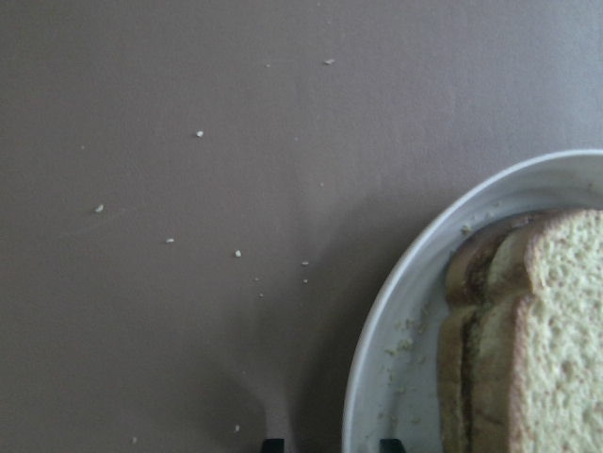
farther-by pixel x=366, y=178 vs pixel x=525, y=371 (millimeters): 41
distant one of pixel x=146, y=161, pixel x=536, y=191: pixel x=536, y=191
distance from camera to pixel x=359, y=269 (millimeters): 167
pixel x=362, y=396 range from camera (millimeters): 153
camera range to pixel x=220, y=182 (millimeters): 155
